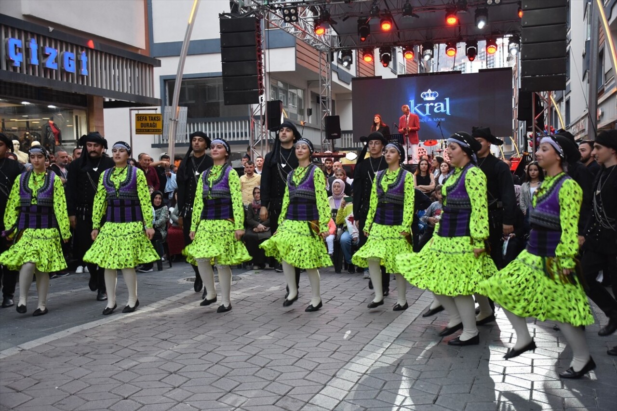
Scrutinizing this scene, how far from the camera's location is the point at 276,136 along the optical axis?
830 centimetres

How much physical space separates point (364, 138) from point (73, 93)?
1039cm

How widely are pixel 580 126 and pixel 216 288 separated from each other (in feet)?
69.0

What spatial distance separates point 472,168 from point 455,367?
69.7 inches

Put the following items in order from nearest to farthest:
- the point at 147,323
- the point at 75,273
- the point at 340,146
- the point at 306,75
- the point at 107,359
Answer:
1. the point at 107,359
2. the point at 147,323
3. the point at 75,273
4. the point at 306,75
5. the point at 340,146

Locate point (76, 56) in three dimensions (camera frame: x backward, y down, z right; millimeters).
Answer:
(-15352, -3600, -5580)

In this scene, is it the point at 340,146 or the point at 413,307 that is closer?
the point at 413,307

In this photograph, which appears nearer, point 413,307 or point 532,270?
point 532,270

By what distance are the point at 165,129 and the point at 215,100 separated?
32.9 ft

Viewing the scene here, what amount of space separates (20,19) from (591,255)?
1209cm

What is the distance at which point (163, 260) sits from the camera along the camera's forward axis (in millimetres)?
12234

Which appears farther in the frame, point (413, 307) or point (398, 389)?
point (413, 307)

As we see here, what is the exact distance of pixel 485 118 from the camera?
23.0 meters

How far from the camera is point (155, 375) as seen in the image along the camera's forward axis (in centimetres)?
517

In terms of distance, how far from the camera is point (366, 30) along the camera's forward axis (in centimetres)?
1902

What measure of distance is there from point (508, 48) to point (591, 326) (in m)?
16.5

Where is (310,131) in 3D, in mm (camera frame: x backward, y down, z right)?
(-31172, -3631, 106)

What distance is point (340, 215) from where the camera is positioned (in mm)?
11281

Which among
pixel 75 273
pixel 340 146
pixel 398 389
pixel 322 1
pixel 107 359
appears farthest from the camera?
pixel 340 146

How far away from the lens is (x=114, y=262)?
7.30 meters

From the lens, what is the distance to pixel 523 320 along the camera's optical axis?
502cm

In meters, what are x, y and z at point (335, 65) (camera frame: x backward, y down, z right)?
(-30.00, -6.58, 1.26)

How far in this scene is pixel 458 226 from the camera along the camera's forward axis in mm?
5766
